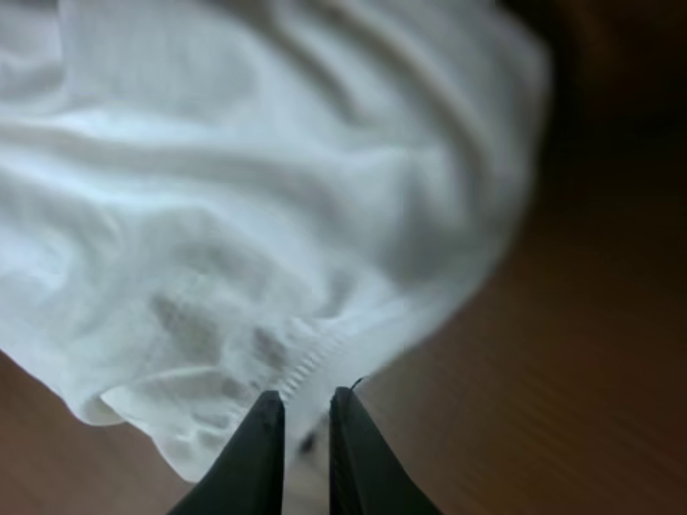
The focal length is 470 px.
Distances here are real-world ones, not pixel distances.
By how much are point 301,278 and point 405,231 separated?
0.130ft

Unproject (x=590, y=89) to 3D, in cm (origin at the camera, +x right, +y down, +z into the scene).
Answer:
(7.1, -4.9, 13.9)

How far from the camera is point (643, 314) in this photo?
0.497 ft

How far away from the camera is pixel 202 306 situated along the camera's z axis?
0.178 m

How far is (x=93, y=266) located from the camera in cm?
18.5

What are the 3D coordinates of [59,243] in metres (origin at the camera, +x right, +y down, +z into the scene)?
(-0.120, -0.006, 0.187)

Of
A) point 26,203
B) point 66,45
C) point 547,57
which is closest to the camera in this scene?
point 547,57

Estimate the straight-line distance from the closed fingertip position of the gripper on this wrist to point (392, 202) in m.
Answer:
0.083

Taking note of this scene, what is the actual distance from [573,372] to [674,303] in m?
0.037

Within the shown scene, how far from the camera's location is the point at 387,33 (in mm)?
142

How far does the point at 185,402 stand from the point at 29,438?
125mm

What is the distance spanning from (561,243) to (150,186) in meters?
0.145

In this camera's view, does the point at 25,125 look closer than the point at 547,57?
No

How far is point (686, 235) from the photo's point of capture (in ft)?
0.470

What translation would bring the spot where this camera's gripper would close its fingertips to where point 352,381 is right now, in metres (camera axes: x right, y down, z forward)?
(0.011, 0.013, 0.086)

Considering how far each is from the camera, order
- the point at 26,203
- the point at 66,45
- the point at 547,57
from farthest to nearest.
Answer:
1. the point at 26,203
2. the point at 66,45
3. the point at 547,57

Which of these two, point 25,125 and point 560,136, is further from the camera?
point 25,125

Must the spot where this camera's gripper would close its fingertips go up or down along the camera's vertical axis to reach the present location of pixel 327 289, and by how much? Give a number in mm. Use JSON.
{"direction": "up", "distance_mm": 23}

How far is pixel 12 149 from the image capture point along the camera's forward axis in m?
0.183

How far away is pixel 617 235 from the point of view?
0.483 feet

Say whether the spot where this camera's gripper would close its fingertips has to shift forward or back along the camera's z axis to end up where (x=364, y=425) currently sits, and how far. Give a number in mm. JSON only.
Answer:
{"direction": "back", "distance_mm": 18}

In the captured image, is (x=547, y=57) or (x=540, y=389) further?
(x=540, y=389)

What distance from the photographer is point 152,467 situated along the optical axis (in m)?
0.220

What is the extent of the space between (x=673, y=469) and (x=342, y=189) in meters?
0.143

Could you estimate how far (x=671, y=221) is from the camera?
143 mm

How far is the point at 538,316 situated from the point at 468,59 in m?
0.085

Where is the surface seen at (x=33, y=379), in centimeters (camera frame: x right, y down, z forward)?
(-16.0, 6.3, 22.6)
